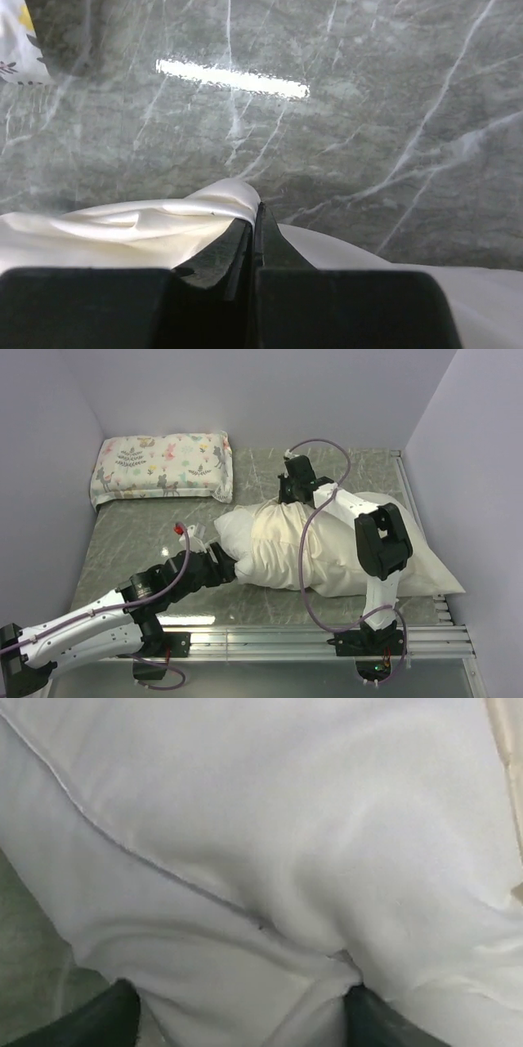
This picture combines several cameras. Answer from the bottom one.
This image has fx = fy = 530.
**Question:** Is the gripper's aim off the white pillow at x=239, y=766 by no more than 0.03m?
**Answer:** No

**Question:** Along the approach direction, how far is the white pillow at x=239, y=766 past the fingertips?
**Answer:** 1.5in

